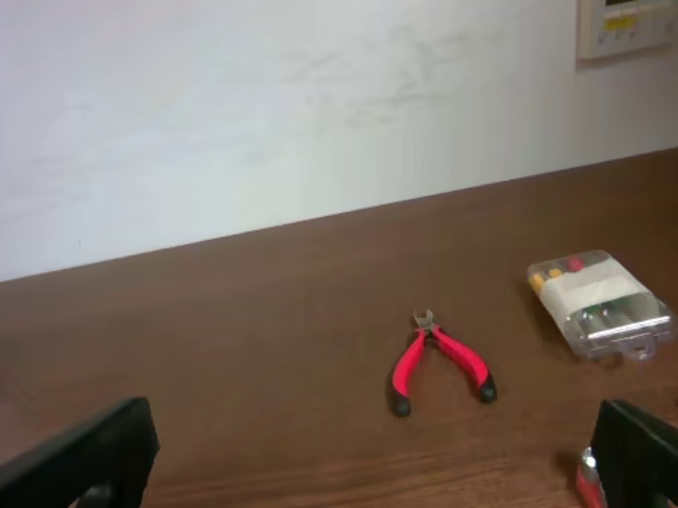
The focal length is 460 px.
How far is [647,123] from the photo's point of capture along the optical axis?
1.925 feet

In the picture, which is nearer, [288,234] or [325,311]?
[325,311]

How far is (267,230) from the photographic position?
0.632 metres

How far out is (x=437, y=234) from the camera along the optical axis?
20.57 inches

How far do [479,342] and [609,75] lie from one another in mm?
428

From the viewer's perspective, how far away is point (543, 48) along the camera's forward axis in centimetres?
53.9

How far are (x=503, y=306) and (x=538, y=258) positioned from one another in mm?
85

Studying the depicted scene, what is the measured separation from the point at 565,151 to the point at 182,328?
52.8cm

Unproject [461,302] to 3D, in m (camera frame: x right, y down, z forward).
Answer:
(0.110, 0.043, 0.404)

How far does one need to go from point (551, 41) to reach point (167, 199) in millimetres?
524

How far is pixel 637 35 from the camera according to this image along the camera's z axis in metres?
0.528

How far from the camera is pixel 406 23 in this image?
0.526 metres

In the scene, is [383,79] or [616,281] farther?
[383,79]

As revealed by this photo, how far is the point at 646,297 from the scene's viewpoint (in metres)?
0.305

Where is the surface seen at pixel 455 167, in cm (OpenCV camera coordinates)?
(15.8, -11.7, 61.0)

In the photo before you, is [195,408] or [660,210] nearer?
[195,408]

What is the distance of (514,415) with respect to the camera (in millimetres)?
289
